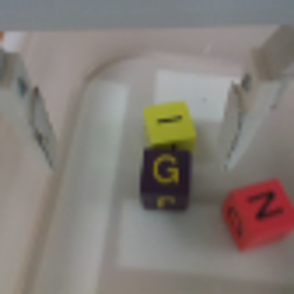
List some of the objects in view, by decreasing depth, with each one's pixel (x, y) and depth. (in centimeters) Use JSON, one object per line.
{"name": "yellow letter cube", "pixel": [169, 124], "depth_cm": 28.0}
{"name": "white plastic tray", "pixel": [99, 239], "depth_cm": 27.2}
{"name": "purple letter cube", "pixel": [166, 173], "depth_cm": 26.1}
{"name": "red letter cube", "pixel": [257, 215], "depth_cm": 24.5}

